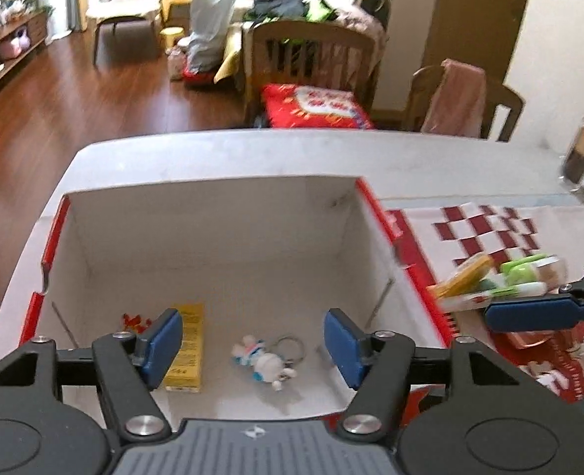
<question>Between pixel column 60, row 176 and the white table at column 258, row 150, which is further from where the shot was taken?</question>
<answer>pixel column 60, row 176</answer>
<question>Which is farther out, the big cardboard box at column 209, row 239 or the small orange toy at column 136, row 320?</question>
<answer>the big cardboard box</answer>
<question>I'd like the distance from the camera to pixel column 266, row 412. Don't use digits.</question>
<answer>two hundred seventy-nine millimetres</answer>
<question>Looking at this photo, what's the depth of pixel column 149, row 40? Don't use digits.</question>
<answer>three thousand one hundred five millimetres</answer>
<question>Depth of pixel column 319, row 108 from the viewer? Don't use digits.</question>
<answer>one thousand ninety-seven millimetres</answer>
<question>depth from camera for pixel column 40, row 203
Don't use digits.</question>
<answer>one thousand four hundred nineteen millimetres</answer>
<question>Estimate the camera's range to pixel column 409, row 360. Don't use digits.</question>
<answer>ninety millimetres</answer>
